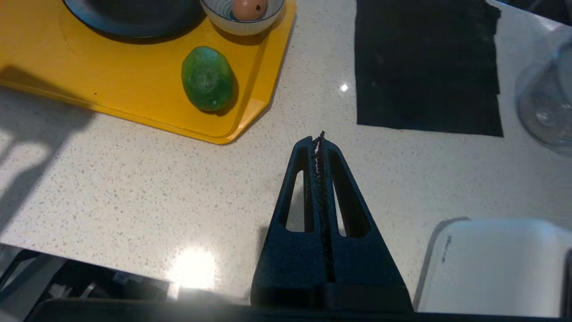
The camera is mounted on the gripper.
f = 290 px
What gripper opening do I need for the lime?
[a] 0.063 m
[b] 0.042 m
a
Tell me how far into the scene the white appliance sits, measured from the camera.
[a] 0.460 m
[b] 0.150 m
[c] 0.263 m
c
